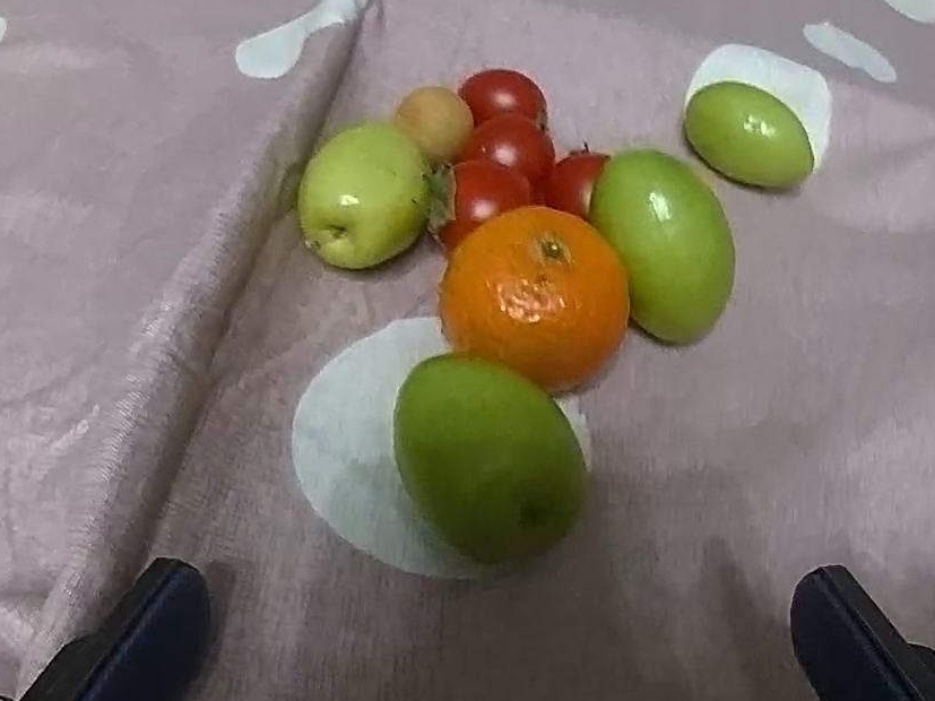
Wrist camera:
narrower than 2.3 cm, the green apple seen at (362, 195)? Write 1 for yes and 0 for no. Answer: 0
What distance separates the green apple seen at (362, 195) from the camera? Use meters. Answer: 0.162
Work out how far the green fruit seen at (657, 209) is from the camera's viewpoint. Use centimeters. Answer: 16.1
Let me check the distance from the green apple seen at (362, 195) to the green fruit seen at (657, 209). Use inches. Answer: 2.8
